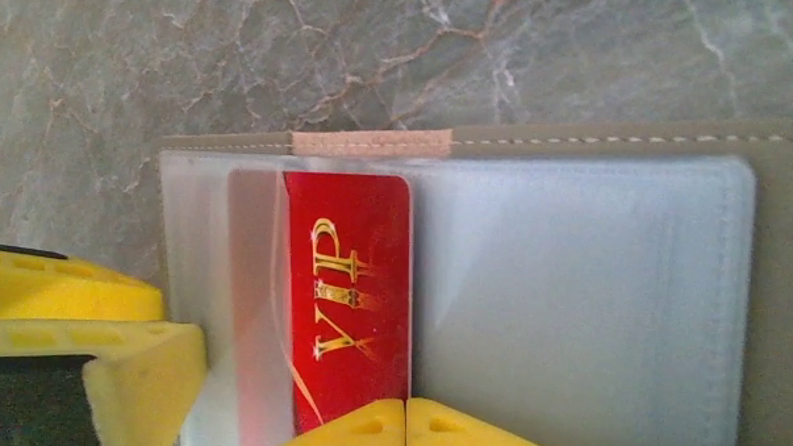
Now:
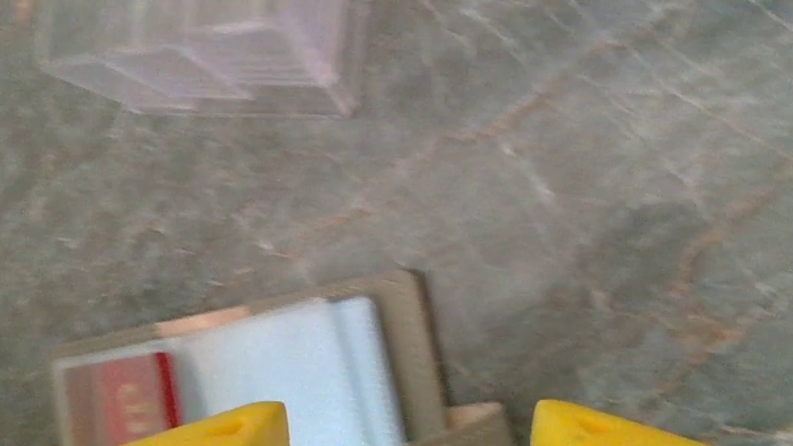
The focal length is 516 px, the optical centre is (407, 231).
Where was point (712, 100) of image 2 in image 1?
out of view
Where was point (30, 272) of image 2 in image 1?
[134, 60]
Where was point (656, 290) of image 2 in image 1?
out of view
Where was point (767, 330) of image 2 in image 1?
out of view
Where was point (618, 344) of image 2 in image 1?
out of view
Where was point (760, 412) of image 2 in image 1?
out of view
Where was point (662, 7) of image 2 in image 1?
out of view
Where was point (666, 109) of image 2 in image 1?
out of view
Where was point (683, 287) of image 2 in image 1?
out of view
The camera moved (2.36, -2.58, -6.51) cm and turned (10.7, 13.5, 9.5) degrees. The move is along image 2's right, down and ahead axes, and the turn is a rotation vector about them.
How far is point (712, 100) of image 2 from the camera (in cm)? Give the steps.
Same point in image 1: out of view, so can't triangulate
Depth: about 11.9 cm
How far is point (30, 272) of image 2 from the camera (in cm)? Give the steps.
Same point in image 1: (134, 60)
Lens distortion: small
Corrected for the turn = (134, 60) rotated by (-10.7, -13.5, -9.5) degrees = (-53, 205)
Shift in x = -53 - 30 = -83 px
Pixels from centre = -53 - 407 = -460 px
Depth = (focal length * move right - pixels from centre * move ahead) / shift = (516 * 2.36 - (-460) * (-6.51)) / (-83) = (1217.76 - 2994.6) / (-83) = -1776.84 / (-83) = 21.4 cm
